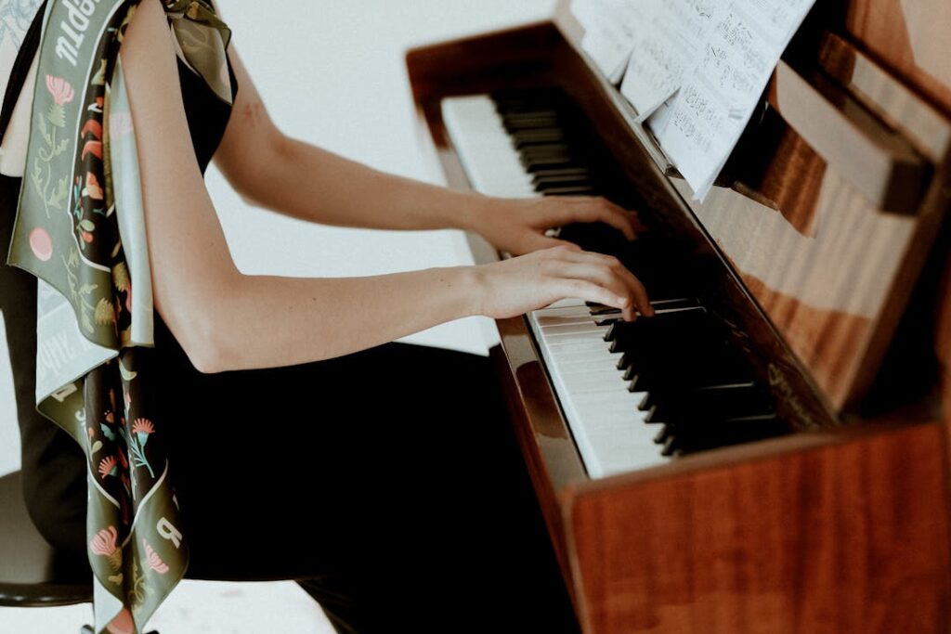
Estimate the distance between the camera and the piano keyboard near (x=591, y=342). Report lengths in meters.
Answer:
1.51
How far away from the viewer does the spot at (x=100, y=457) sit? Report lengths in meters.
Answer:
1.52
please estimate depth for the spot at (x=49, y=236)
Report lengths in meters.
Answer:
1.45
distance from camera to the spot at (x=207, y=509)? Report lengths in meters.
Answer:
1.56
How far is the piano keyboard near (x=591, y=342) from the spot at (x=345, y=407)? Report lengths in meters.
Answer:
0.33
